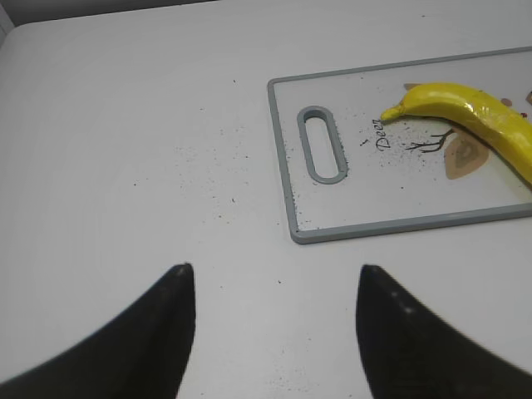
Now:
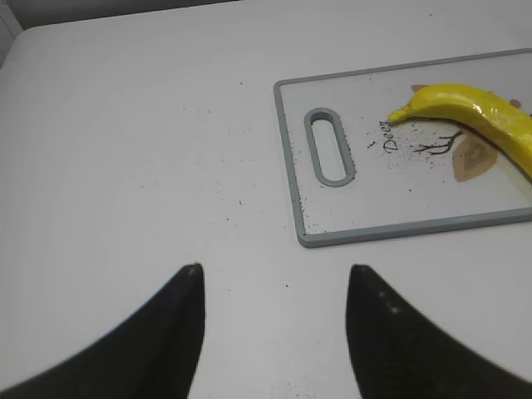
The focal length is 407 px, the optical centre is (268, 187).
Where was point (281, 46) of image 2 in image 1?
[274, 45]
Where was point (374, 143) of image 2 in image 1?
[367, 141]
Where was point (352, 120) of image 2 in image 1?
[344, 118]
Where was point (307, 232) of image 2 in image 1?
[300, 228]
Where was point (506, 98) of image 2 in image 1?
[498, 97]
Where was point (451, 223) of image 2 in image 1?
[443, 220]
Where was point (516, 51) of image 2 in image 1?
[507, 51]
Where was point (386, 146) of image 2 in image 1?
[378, 144]
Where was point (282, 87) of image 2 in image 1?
[275, 85]
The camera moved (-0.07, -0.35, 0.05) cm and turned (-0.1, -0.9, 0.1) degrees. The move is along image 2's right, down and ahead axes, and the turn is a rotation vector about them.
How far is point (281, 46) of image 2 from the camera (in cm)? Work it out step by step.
Same point in image 1: (274, 45)
Lens distortion: small
With the camera's turn undone = (274, 45) rotated by (0.1, 0.9, -0.1) degrees = (280, 44)
Shift in y = 44 − 46 = -2 px, too small to triangulate
Depth ≈ 55.2 cm
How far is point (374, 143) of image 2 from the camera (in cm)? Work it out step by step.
Same point in image 1: (367, 141)
Lens distortion: small
With the camera's turn undone = (367, 141) rotated by (0.1, 0.9, -0.1) degrees = (374, 140)
Shift in y = 140 − 143 = -3 px, too small to triangulate
Depth ≈ 43.1 cm
